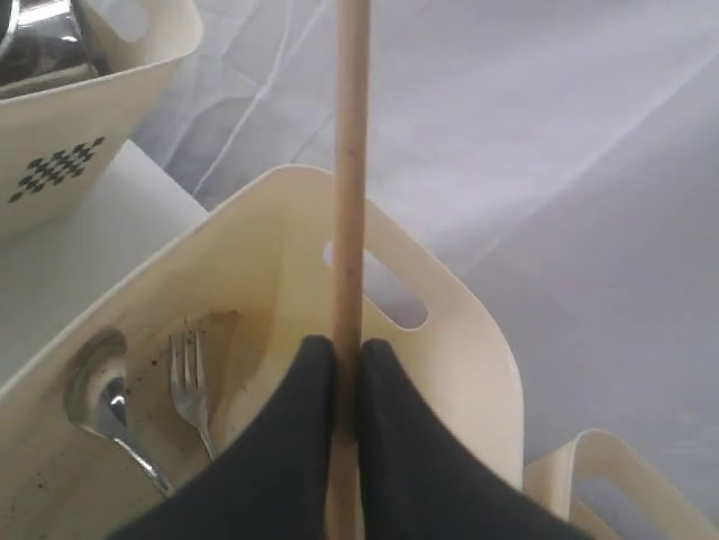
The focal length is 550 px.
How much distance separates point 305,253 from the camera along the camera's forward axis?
0.347m

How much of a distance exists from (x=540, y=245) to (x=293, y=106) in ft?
0.739

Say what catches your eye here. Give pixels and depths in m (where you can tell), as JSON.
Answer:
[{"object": "triangle bin", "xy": [448, 325], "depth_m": 0.330}, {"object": "spoon", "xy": [101, 404]}, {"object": "steel fork", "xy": [191, 381], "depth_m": 0.356}, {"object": "wooden chopstick", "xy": [351, 169]}]

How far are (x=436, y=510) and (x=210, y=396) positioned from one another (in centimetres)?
32.3

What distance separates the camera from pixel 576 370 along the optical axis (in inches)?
17.87

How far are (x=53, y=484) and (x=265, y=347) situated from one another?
15.2 cm

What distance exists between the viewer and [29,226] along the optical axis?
34.1 centimetres

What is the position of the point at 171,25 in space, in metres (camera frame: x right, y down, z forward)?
(-0.106, -0.127, 0.318)

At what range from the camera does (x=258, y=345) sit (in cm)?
39.5

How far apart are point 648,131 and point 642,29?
6.3 cm

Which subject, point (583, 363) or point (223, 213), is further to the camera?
point (583, 363)

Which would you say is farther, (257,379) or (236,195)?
(257,379)

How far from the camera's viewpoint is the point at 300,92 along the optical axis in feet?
1.466

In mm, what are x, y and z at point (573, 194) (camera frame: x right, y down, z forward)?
(154, -39, 399)

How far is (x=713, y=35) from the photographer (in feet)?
1.099

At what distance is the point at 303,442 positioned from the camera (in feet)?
0.255

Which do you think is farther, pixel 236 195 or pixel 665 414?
pixel 665 414

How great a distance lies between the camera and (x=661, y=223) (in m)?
0.384
